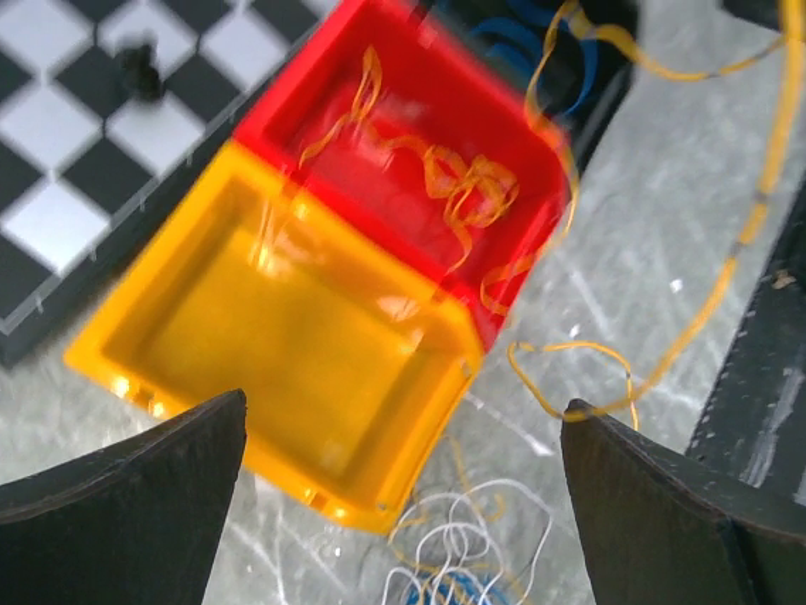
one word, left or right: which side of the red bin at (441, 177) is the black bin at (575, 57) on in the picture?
right

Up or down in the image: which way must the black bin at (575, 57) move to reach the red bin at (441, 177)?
down

